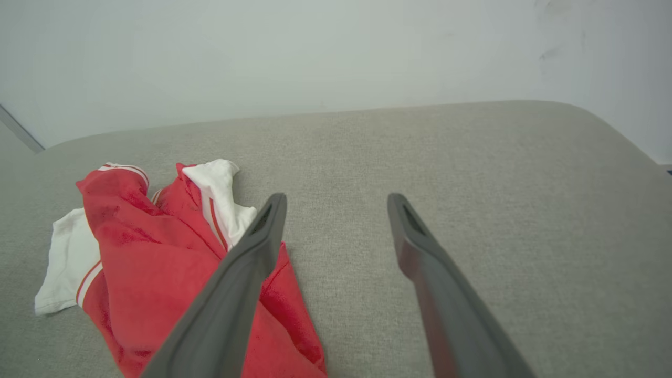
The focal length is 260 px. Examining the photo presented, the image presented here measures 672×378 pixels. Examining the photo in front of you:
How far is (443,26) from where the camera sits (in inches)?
18.79

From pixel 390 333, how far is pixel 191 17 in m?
0.64

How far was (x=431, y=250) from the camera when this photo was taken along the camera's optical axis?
3.05 inches

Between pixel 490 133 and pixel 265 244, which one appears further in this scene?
pixel 490 133

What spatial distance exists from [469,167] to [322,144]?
190mm

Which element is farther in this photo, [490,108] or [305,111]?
[305,111]

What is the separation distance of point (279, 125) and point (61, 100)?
0.71 metres

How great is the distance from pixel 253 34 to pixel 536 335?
2.039 ft

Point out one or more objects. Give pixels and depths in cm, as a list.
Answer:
- garment [147,251]: 20.8 cm

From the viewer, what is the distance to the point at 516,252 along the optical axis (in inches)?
8.46

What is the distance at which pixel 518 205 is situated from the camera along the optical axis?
0.817 feet

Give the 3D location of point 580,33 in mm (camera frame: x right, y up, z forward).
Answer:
(466, 289, 455)

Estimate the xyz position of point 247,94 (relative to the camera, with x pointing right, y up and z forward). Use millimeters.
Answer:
(-207, 219, 608)

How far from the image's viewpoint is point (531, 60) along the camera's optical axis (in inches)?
19.61

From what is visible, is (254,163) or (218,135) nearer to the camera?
(254,163)

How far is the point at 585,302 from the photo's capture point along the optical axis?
0.18 meters

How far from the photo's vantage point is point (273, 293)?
0.20m

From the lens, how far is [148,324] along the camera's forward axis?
0.18 m
